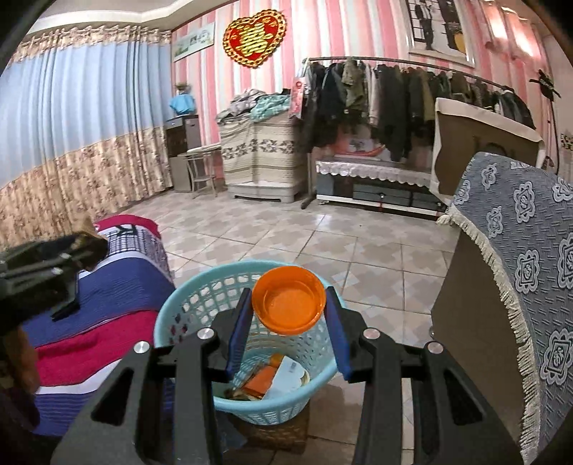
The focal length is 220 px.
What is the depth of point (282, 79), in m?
1.92
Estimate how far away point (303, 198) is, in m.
2.16
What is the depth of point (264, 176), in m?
2.00
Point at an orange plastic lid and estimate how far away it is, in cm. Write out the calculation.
Location: (288, 304)
Endpoints: (259, 319), (320, 280)
Span in pixels = sqrt((320 - 259)^2 + (319 - 280)^2) = 72 px
True span: about 4.0 cm
Depth = focal length * true span / span in pixels = 220 * 4.0 / 72 = 12.2 cm
